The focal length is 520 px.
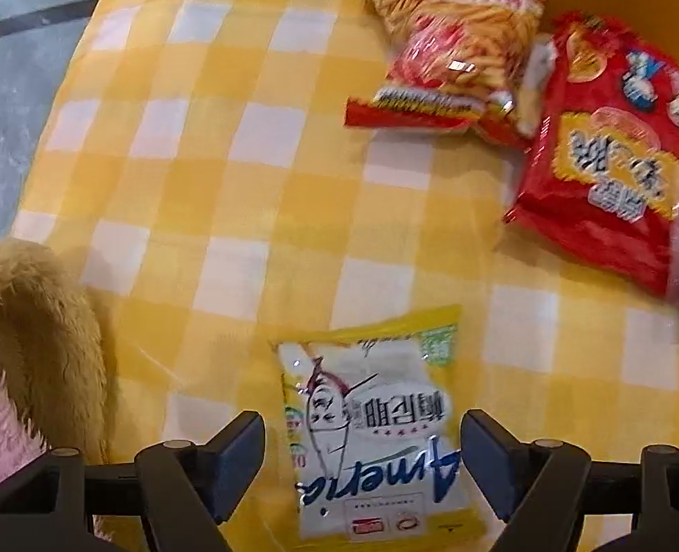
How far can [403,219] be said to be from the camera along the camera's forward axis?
0.656 ft

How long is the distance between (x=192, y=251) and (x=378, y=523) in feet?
0.413

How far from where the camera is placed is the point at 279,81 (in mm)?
223

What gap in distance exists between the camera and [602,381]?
17.7 cm

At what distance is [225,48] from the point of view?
9.11 inches

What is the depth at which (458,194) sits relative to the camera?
202 millimetres

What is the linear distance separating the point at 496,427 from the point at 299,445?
0.235 ft

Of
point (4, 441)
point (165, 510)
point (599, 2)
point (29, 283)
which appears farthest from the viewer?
point (599, 2)

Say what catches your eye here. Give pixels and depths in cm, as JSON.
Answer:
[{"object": "yellow-white pack", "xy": [374, 425], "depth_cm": 16.7}]

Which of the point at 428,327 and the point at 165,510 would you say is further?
the point at 428,327

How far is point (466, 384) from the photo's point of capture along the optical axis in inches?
7.11

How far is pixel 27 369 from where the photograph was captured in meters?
0.175

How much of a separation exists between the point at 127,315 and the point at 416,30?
0.157 meters

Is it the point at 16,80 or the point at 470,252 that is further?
the point at 16,80

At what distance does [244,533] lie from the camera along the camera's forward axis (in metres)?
0.169

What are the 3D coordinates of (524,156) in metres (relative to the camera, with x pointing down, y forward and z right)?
(-0.051, 0.204, 0.077)

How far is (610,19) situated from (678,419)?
174mm

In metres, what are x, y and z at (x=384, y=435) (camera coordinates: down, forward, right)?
(0.053, 0.166, 0.015)
